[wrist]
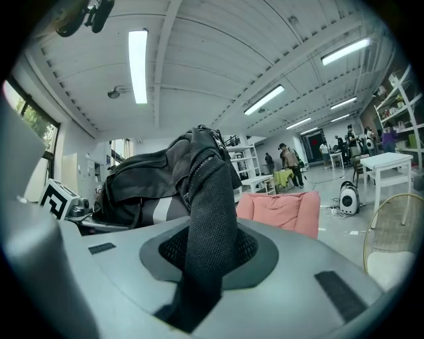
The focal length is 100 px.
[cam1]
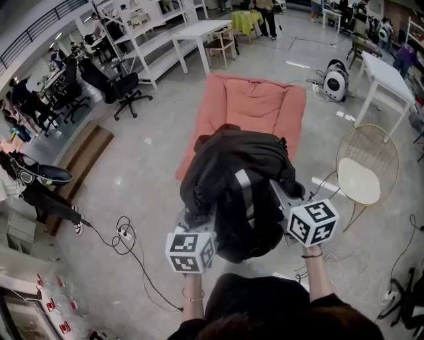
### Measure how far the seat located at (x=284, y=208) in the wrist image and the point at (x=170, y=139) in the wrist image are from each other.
Straight line: 8.99 m.

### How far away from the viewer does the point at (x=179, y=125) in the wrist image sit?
Roughly 3.08 m.

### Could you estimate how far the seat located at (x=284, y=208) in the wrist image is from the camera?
0.57 m.

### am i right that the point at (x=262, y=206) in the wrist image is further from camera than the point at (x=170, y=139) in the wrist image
No

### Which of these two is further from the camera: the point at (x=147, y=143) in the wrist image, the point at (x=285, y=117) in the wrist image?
Looks like the point at (x=147, y=143) in the wrist image.

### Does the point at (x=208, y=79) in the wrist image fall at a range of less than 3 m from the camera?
Yes

